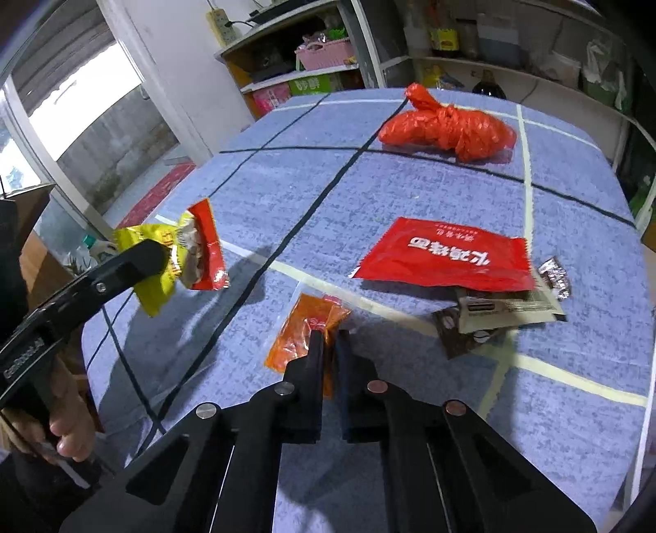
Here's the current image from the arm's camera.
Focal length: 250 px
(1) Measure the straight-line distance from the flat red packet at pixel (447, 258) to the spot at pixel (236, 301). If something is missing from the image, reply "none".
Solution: 14.2 cm
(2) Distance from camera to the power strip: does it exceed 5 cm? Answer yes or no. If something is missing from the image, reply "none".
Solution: none
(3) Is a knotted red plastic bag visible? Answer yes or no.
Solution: yes
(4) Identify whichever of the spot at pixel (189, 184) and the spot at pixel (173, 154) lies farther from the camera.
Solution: the spot at pixel (173, 154)
